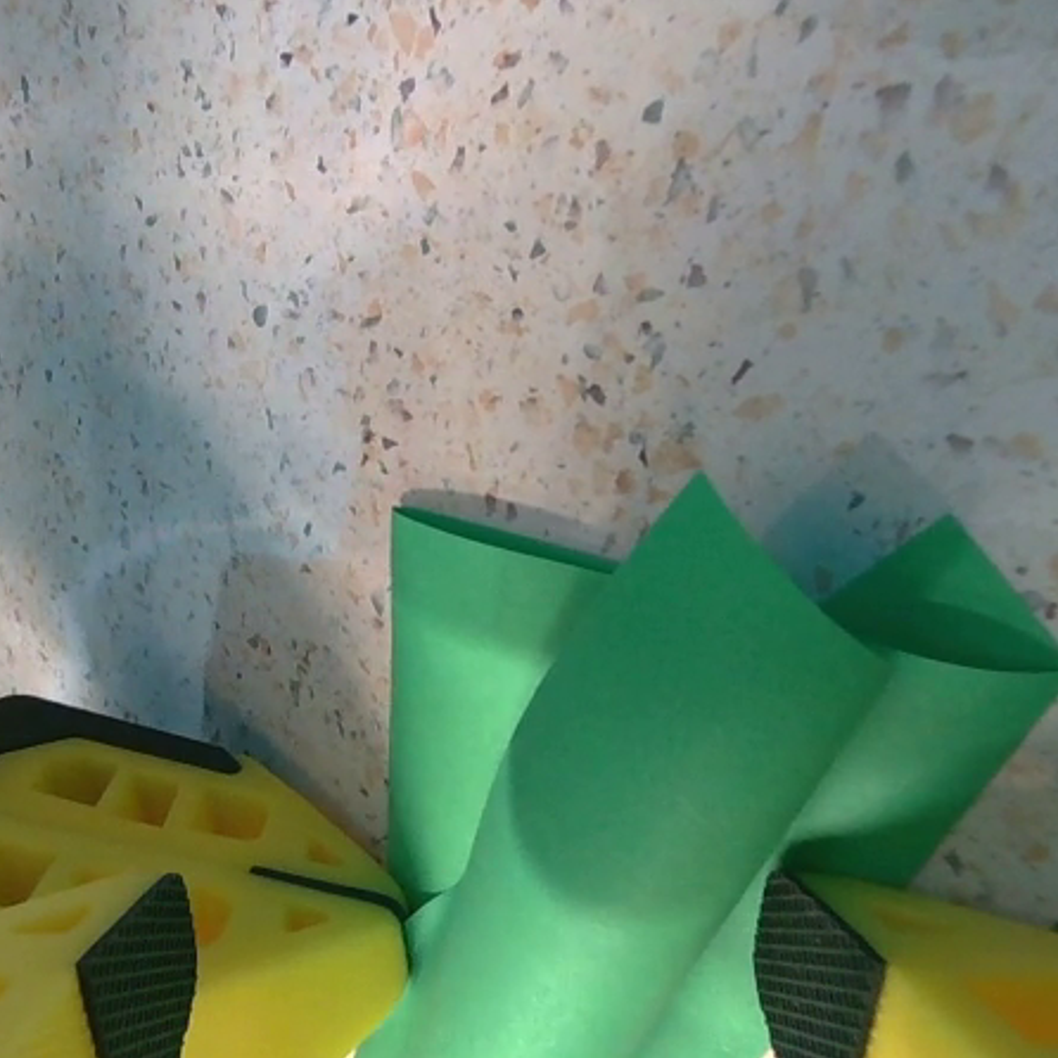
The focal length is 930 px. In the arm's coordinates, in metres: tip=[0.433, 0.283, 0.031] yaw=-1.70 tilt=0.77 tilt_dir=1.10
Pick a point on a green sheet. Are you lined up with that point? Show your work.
Green sheet: pixel (620, 741)
Where the gripper would land if lowered vertically: (497, 906)
Error right in the image ≈ 0.014 m
Error up in the image ≈ 0.022 m
Image right, in the arm's axes = (cos(yaw), sin(yaw)) = (cos(-1.70), sin(-1.70)) = (-0.129, -0.992)
Image up, in the arm's axes = (-sin(yaw), cos(yaw)) = (0.992, -0.129)
Move = error right * image right + error up * image up = 0.014 * (-0.129, -0.992) + 0.022 * (0.992, -0.129) = (0.020, -0.017) m
Target = tip + move = (0.433, 0.283) + (0.020, -0.017) = (0.453, 0.266) m
Length of the move = sqrt(0.020^2 + (-0.017)^2) = 0.026 m
Lined up (within 0.02 m)? 0.026 >= 0.02, so no
